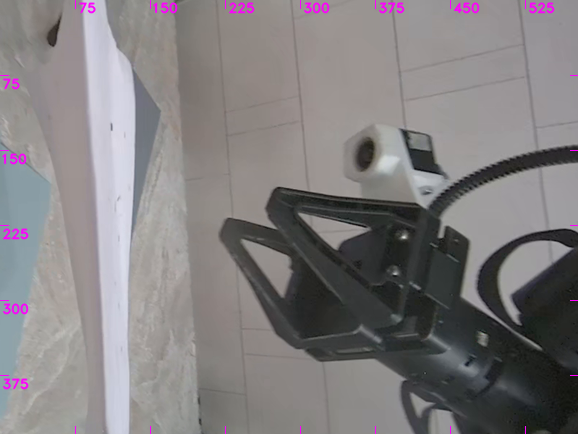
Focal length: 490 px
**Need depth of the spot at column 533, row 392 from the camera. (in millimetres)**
about 354 mm

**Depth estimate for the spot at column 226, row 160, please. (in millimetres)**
about 817 mm

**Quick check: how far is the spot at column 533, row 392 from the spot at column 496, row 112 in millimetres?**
about 452 mm

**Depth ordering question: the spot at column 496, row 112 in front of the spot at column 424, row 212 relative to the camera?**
no

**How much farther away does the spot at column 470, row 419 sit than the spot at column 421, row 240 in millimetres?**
about 49 mm

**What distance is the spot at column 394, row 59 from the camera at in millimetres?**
about 761 mm

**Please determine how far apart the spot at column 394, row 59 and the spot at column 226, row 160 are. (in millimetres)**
about 271 mm

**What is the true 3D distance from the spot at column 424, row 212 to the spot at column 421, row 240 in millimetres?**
about 17 mm

